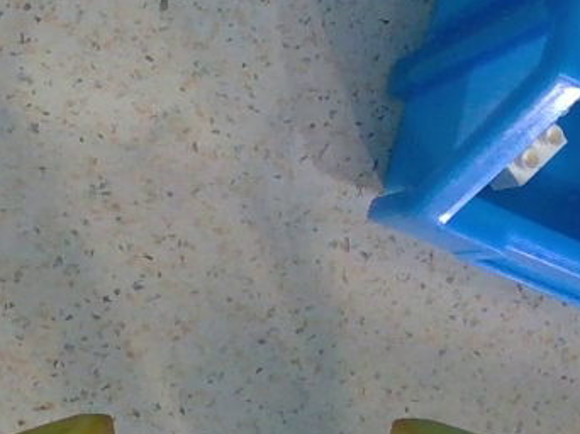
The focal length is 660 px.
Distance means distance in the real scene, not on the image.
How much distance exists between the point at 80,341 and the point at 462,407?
0.163 metres

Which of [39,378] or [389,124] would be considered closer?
[39,378]

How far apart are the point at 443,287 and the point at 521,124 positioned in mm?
114

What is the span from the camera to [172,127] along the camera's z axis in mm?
253

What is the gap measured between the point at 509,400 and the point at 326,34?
0.583 ft

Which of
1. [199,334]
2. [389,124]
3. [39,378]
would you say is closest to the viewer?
[39,378]

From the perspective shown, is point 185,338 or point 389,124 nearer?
point 185,338

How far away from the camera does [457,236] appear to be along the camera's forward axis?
23.1 cm

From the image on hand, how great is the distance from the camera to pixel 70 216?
237 mm

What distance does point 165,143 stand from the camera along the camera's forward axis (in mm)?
251

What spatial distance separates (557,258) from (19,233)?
19.2 cm

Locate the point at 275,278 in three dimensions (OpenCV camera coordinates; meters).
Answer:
(-0.006, 0.025, 0.263)

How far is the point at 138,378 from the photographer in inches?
9.53

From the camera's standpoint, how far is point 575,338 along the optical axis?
31.1 cm

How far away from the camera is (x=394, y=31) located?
0.949ft

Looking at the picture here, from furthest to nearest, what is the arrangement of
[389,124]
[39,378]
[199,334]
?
[389,124] > [199,334] > [39,378]

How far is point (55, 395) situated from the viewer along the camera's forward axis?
231 millimetres

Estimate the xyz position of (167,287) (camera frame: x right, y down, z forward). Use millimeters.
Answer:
(-47, 27, 248)

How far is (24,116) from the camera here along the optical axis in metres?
0.234

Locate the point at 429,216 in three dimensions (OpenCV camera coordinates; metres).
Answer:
(0.046, 0.000, 0.222)

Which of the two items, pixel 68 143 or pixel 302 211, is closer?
pixel 68 143

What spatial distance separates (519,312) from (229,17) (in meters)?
0.180

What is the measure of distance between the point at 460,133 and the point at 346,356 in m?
0.101
